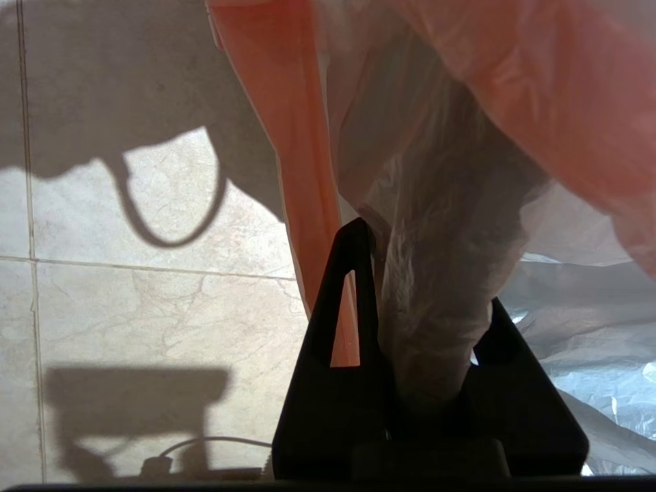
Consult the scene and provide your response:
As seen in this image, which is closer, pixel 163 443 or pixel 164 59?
pixel 164 59

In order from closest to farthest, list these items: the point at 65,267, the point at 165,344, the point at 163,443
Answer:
the point at 65,267 → the point at 165,344 → the point at 163,443

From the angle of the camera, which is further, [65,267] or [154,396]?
[154,396]

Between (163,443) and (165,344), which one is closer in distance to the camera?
(165,344)

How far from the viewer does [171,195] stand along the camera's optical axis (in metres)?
0.327

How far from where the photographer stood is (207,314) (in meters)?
0.385

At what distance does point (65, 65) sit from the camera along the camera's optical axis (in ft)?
0.892

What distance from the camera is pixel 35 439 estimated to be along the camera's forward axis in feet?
1.333

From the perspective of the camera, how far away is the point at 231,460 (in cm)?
48.8

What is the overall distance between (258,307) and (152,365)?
107 millimetres

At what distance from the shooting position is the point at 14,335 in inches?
13.83

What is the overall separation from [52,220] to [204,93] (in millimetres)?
137

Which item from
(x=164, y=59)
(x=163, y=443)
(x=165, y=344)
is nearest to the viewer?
(x=164, y=59)

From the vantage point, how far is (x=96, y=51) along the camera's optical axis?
0.893 feet

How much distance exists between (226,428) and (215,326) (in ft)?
0.448

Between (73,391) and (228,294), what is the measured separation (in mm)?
160

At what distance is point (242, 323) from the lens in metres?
0.399

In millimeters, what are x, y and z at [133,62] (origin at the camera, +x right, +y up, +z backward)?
(-120, 113, -280)

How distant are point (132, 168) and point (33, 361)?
0.617 feet

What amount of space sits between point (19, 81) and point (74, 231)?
10.1 cm

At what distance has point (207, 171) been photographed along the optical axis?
1.063 feet

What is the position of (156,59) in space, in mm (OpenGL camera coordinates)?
(-106, 116, -282)

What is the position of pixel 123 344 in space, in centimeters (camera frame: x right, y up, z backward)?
(-17.2, -8.2, -37.9)
